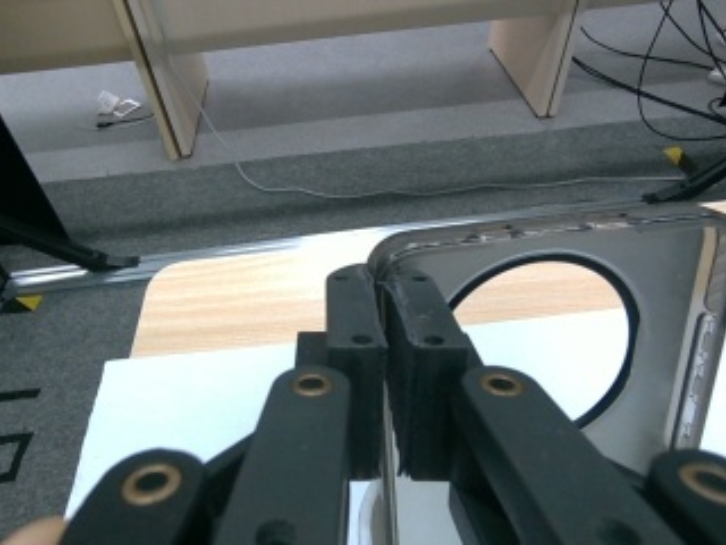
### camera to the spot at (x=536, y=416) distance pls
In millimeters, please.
Maybe 65 mm.

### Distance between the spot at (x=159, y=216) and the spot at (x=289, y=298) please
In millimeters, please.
Looks like 1201 mm.

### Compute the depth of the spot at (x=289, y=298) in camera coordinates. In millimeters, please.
Roughly 330 mm from the viewpoint.

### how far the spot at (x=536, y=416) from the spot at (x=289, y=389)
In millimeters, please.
It comes to 33 mm.

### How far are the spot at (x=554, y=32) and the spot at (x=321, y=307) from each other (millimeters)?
Roughly 1455 mm.

